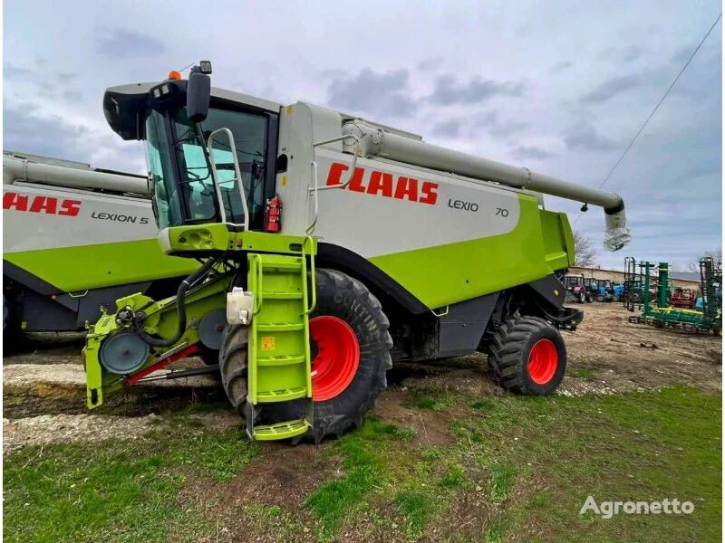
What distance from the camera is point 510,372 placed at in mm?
5551

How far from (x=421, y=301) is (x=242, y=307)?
2.17 meters

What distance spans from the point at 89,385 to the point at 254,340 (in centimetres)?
164

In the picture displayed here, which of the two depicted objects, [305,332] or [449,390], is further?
[449,390]

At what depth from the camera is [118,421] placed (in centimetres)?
409

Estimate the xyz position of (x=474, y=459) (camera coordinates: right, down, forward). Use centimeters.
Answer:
(90, 151, 364)

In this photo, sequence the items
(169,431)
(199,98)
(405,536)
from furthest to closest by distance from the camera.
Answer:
1. (169,431)
2. (199,98)
3. (405,536)

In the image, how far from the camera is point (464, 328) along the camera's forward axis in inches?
215

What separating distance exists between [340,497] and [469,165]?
409 centimetres

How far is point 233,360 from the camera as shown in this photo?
344 cm

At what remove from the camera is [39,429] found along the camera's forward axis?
3.80 metres

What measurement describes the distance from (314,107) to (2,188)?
5.55 m

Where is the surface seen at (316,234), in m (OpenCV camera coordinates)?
(-0.43, -0.34, 4.24)

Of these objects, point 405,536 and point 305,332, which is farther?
point 305,332

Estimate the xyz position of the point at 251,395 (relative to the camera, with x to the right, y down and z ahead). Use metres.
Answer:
(-0.79, 0.89, 3.25)

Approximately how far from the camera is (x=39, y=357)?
23.8ft

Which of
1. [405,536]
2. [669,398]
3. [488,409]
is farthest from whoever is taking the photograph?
[669,398]

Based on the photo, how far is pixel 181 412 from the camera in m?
4.44

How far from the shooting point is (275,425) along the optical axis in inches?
137

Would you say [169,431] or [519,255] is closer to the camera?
[169,431]

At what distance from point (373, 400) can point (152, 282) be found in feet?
18.5

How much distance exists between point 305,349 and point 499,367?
305cm

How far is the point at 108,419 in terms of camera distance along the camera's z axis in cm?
412
